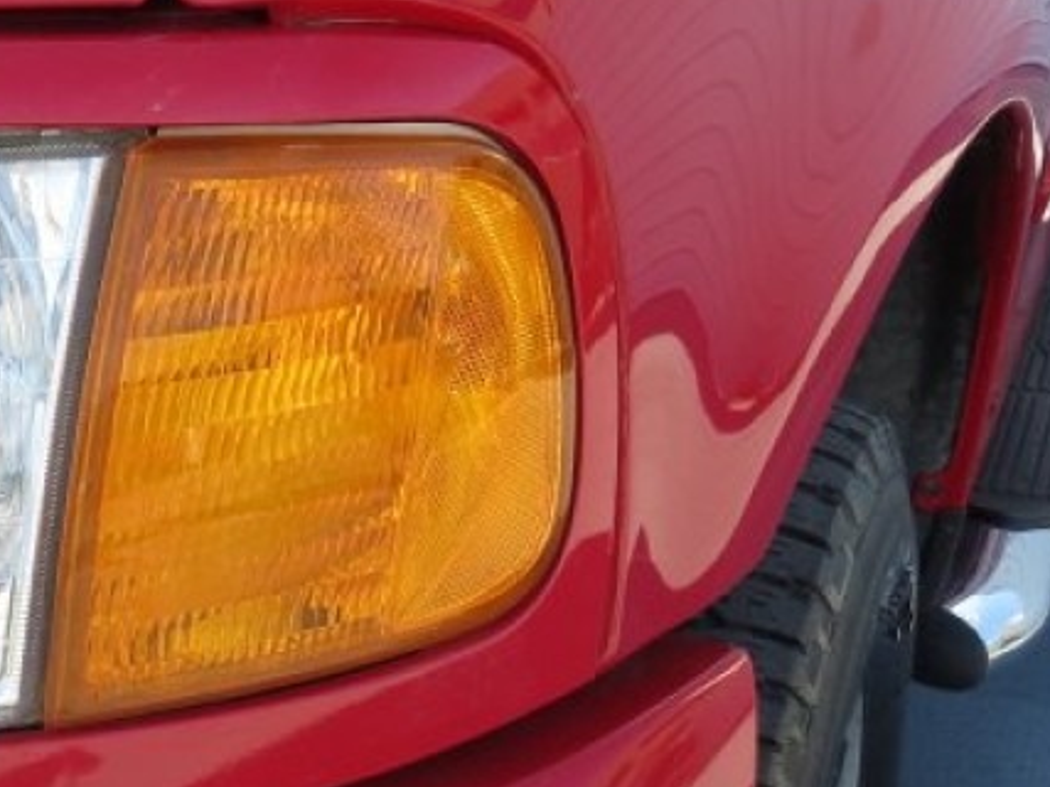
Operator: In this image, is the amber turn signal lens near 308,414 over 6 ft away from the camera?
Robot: No
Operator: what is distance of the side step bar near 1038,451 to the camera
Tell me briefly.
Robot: Around 9.2 ft.
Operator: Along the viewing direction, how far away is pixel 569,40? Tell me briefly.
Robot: Looks like 4.8 ft.
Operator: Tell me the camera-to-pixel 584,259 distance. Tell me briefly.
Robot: 4.8 ft from the camera.
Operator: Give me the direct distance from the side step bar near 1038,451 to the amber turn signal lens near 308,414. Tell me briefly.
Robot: The distance is about 4.9 ft.
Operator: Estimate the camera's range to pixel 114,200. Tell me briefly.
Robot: Looks like 4.6 ft.
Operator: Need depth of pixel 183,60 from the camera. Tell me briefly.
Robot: Looks like 4.6 ft.
